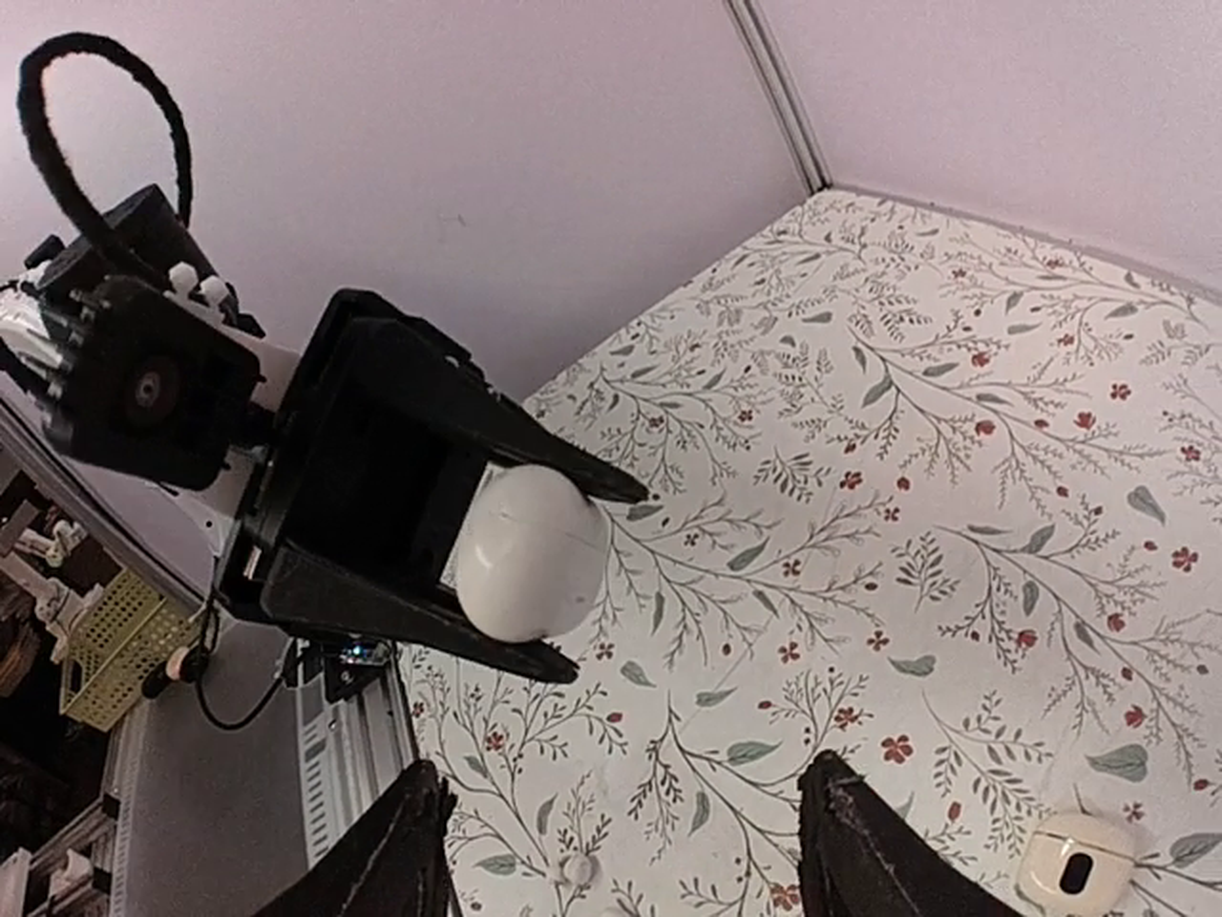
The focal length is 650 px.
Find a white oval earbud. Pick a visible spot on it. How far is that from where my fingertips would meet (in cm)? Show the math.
Where the fingertips would meet: at (621, 788), depth ≈ 9.3 cm
White oval earbud: at (531, 545), depth ≈ 13.2 cm
Forward = object depth - fingertip depth = 13.2 - 9.3 = 3.9 cm
Right of the fingertips ≈ -1.8 cm
Down from the fingertips ≈ -3.4 cm
Distance = √(forward² + right² + down²) = √(3.9² + (-1.8)² + (-3.4)²) = 5.5 cm
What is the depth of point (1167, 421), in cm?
32.3
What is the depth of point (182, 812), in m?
0.521
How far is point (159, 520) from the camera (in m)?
0.687
